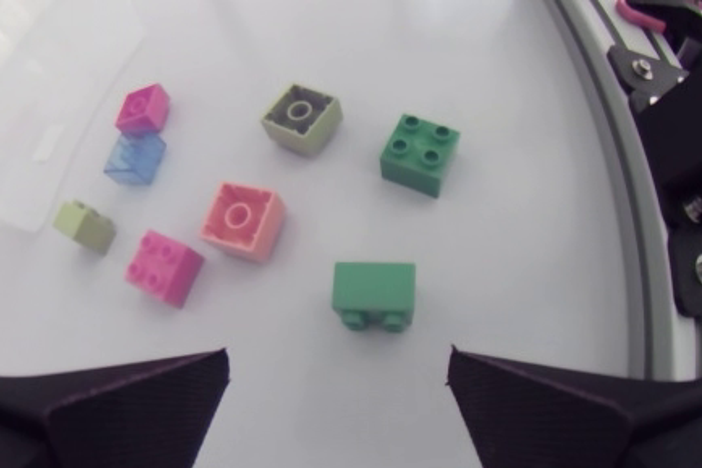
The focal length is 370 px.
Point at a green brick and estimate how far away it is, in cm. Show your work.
Location: (374, 292)
Edge pixels: (332, 297), (413, 297)
Apparent size = 413 - 332 = 81 px
Real size ≈ 3.1 cm
Depth = focal length × real size / apparent size = 370 × 3.1 / 81 = 14.2 cm
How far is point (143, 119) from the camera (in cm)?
21.2
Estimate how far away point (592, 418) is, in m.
0.04
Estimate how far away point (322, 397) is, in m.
0.16
